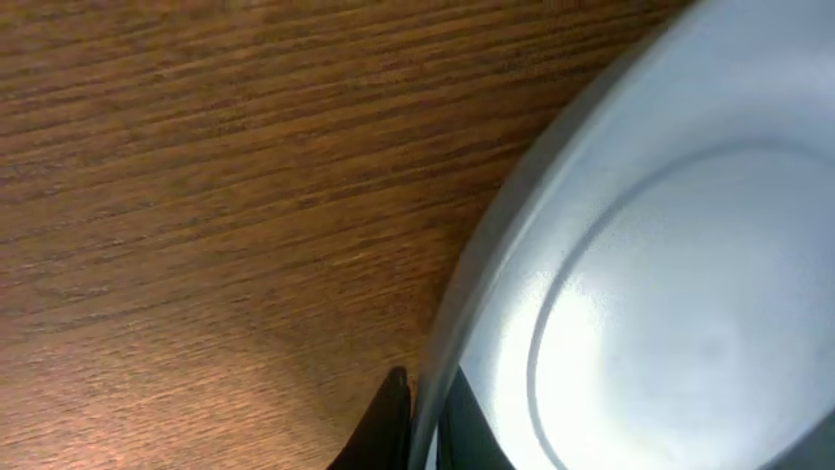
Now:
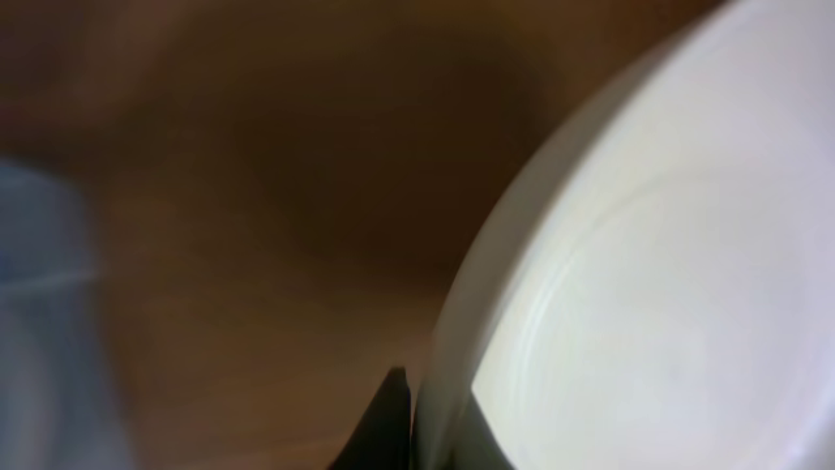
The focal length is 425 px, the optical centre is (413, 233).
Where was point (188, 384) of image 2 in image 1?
out of view
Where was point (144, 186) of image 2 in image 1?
out of view
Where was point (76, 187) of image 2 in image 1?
out of view
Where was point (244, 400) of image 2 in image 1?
out of view
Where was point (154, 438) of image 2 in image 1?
out of view
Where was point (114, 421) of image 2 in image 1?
out of view
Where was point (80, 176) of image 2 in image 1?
out of view
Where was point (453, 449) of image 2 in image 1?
on the gripper
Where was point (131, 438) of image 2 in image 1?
out of view
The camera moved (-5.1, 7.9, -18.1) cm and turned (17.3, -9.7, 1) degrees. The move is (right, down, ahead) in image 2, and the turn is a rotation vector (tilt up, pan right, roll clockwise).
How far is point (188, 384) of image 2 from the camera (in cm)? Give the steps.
Same point in image 1: out of view, so can't triangulate
Depth: about 26.6 cm
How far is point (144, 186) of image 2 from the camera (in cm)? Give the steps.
Same point in image 1: out of view, so can't triangulate
Depth: about 27.1 cm
